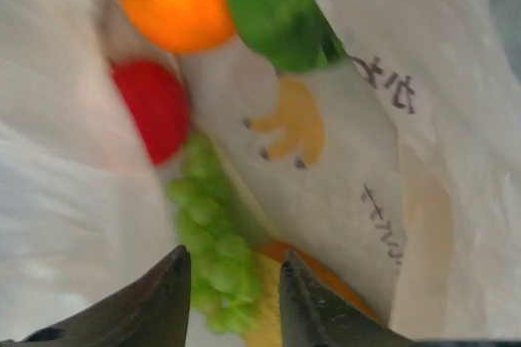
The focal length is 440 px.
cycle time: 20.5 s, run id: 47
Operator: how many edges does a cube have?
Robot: 12
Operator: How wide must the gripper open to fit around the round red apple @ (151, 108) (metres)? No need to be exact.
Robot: 0.04 metres
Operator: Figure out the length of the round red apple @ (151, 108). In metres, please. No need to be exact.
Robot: 0.06 metres
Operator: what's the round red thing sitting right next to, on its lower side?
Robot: the bunch of green grapes
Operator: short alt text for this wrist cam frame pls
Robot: Gripper reaching toward fruit in a white bag
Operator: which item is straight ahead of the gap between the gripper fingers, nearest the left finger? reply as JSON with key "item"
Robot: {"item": "green grapes"}
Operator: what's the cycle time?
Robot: 20.5 s
